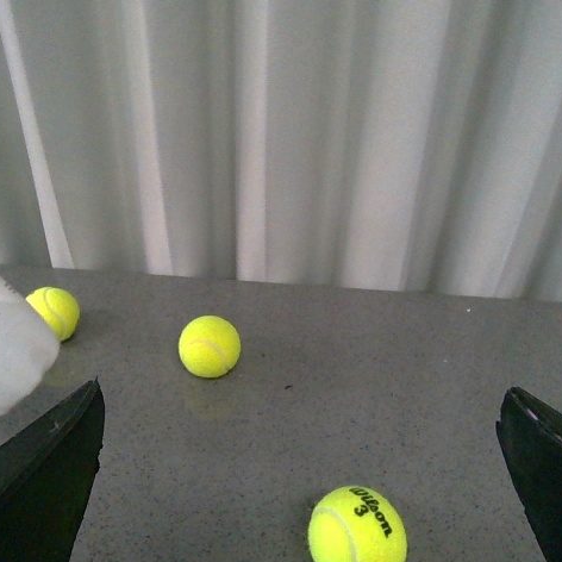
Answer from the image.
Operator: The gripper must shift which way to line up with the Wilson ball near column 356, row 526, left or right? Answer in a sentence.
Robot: To center on the Wilson ball near column 356, row 526, the arm must translate right.
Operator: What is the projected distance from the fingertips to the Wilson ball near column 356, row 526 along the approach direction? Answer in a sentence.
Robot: Projected onto the approach axis, the distance from the fingertips to the Wilson ball near column 356, row 526 comes to 109mm.
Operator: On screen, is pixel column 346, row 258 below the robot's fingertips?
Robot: No.
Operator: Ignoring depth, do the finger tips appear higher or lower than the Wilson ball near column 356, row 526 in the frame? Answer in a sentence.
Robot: In the frame, the finger tips appear higher than the Wilson ball near column 356, row 526.
